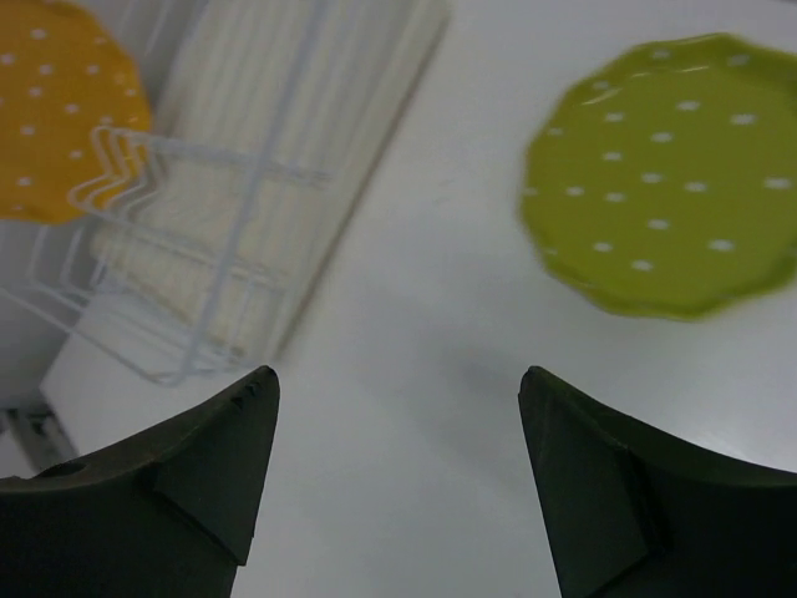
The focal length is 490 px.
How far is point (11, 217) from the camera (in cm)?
43.1
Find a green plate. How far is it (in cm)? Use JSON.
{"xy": [660, 175], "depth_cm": 32.9}
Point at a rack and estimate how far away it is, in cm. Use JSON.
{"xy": [249, 162], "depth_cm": 49.3}
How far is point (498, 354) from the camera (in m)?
0.364
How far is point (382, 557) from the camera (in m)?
0.374
